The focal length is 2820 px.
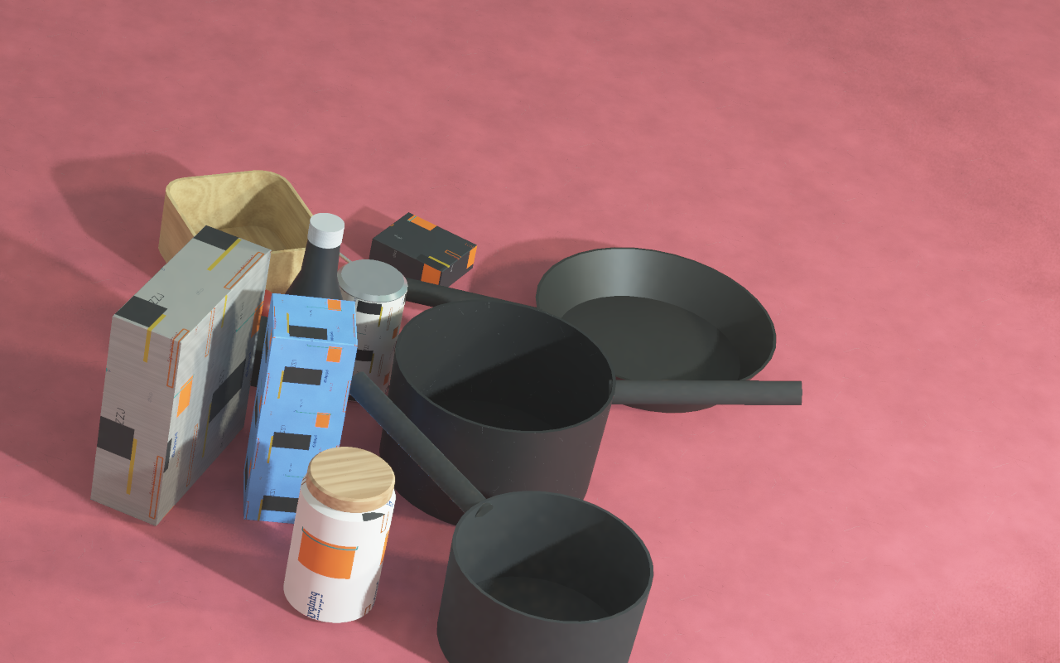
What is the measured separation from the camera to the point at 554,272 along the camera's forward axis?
2.79 meters

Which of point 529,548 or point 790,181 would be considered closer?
point 529,548

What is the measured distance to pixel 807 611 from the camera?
249.2 centimetres

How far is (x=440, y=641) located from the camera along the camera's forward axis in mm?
2363

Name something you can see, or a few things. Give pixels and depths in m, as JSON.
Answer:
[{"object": "pan", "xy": [649, 316], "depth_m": 2.825}, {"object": "pot", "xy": [527, 565], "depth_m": 2.447}]

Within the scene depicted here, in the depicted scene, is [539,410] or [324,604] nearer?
[324,604]

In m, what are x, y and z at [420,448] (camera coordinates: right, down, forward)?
(-0.094, 0.100, 2.407)

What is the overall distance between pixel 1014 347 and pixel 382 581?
0.82 metres

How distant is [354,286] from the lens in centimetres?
256.1

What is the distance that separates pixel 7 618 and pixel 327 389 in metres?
0.33

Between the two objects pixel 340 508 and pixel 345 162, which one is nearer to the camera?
pixel 340 508

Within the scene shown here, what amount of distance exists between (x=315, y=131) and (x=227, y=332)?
2.057 feet

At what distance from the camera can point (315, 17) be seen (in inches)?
126.37

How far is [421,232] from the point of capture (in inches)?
111.31

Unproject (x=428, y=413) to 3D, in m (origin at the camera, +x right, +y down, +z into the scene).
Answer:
(-0.088, 0.071, 2.454)

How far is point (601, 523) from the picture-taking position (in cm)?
240.6

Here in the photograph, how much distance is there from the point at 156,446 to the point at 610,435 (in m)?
0.48

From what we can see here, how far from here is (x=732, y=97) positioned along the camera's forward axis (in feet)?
10.61
